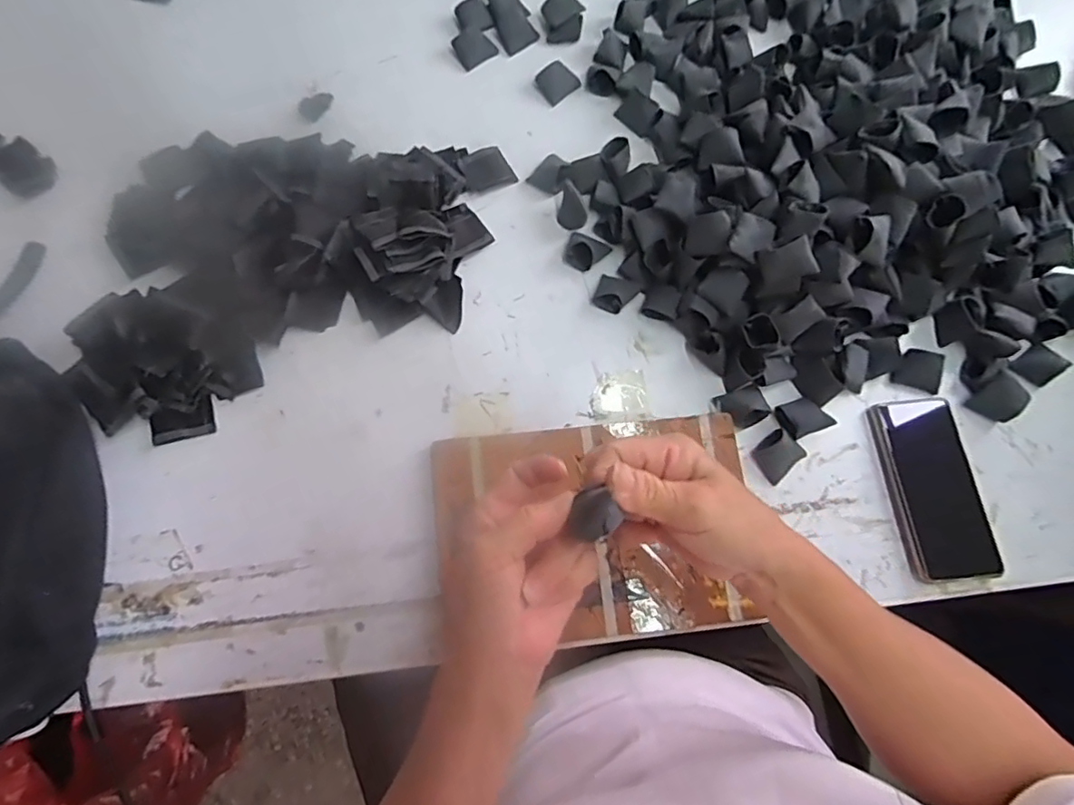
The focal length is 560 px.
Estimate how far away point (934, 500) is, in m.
0.495
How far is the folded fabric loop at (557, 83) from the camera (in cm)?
62.1
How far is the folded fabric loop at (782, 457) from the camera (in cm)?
50.7
